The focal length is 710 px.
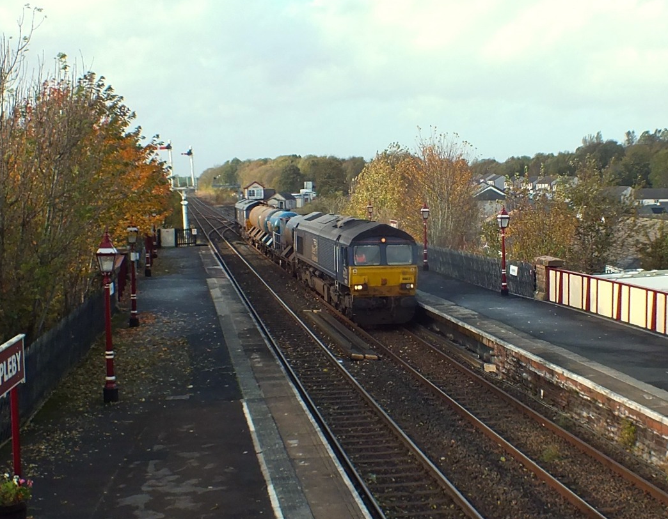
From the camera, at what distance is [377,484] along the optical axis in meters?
10.4

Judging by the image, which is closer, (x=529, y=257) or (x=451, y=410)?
(x=451, y=410)

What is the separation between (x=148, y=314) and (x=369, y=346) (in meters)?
8.72

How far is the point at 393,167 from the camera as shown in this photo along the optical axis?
51458 mm

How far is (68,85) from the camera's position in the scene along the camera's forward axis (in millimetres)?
17568

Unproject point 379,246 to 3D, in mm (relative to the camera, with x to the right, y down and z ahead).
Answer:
(1384, -396, 21578)

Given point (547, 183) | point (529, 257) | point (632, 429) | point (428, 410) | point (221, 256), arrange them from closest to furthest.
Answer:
1. point (632, 429)
2. point (428, 410)
3. point (529, 257)
4. point (547, 183)
5. point (221, 256)

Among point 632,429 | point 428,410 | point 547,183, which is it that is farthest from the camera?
point 547,183

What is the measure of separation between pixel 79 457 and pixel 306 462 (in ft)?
11.5

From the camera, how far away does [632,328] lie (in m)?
18.1

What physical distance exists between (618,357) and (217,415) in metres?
8.43

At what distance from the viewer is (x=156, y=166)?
3112 cm

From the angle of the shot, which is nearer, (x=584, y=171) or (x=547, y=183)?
(x=584, y=171)

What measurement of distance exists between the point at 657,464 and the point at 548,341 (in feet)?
20.4

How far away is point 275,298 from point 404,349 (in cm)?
990

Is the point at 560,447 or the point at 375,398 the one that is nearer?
the point at 560,447

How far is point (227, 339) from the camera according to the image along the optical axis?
20.0 meters

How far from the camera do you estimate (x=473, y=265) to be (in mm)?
28010

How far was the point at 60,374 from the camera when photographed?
15.4 m

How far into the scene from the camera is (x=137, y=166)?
26.4m

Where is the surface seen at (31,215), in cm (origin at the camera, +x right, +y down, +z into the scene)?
(-614, -90, 1446)

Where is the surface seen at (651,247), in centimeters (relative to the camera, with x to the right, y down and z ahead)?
(1375, -51, 3085)

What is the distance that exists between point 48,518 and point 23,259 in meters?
6.92
